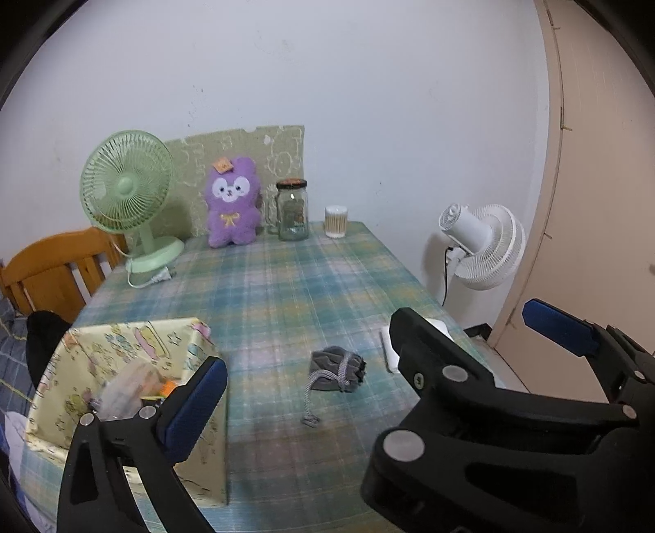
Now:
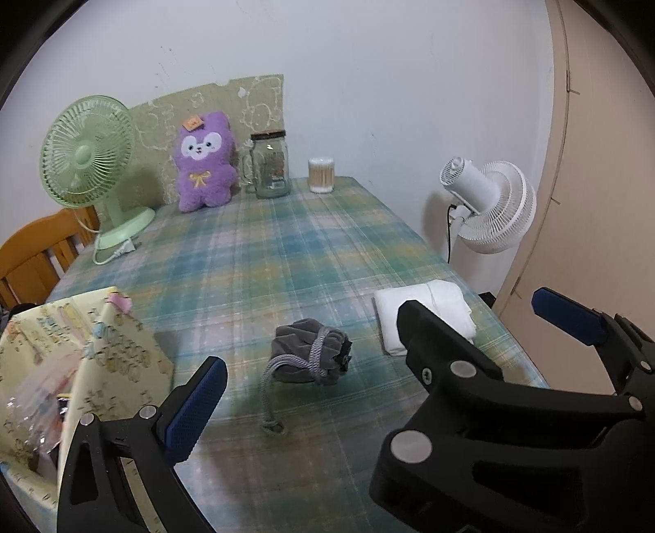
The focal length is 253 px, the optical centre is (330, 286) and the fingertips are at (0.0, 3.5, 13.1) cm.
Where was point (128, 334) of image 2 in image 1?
[208, 354]
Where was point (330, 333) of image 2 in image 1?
[352, 356]
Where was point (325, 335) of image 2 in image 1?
[349, 357]
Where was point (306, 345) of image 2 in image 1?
[335, 364]
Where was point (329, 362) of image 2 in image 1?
[352, 375]
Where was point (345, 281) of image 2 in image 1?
[359, 318]
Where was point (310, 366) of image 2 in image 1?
[338, 378]
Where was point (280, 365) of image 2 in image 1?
[318, 377]
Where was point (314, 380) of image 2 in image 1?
[340, 388]
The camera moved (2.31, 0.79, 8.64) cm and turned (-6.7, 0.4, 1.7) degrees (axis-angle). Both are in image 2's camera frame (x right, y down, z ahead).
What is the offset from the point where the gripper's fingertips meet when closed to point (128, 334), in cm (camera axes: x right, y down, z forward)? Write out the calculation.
Match in image 1: (208, 354)
Lens distortion: too large to triangulate
Depth by eye: about 12.8 cm
Right of the camera: about -13.7 cm
Down from the camera: about 3.2 cm
Offset = (right, down, depth) - fingertips = (-13.7, 3.2, 12.8) - (0.0, 3.5, 13.1) = (-13.7, -0.3, -0.3) cm
Between the fingers? no
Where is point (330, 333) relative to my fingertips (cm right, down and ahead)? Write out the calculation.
Match in image 1: (352, 356)
Lens distortion: small
Corrected for the turn = (352, 356) rotated by (6.7, -0.4, -1.7) degrees = (351, 324)
Disparity in x = 351 - 330 = 21 px
Pixels from centre = 351 - 330 = 21 px
Depth = (focal length * move right - pixels from centre * move ahead) / disparity = (253 * 2.31 - 21 * 8.64) / 21 = (584.43 - 181.44) / 21 = 402.99 / 21 = 19.2 cm
Right of the camera = (x - centre x) * depth / focal length = (330 - 330) * 19.2 / 253 = 0.0 cm
Down from the camera = (y - centre y) * depth / focal length = (333 - 286) * 19.2 / 253 = 3.6 cm
Offset = (right, down, depth) - fingertips = (0.0, 3.6, 19.2) - (0.0, 3.5, 13.1) = (0.0, 0.1, 6.1) cm
Between the fingers? no
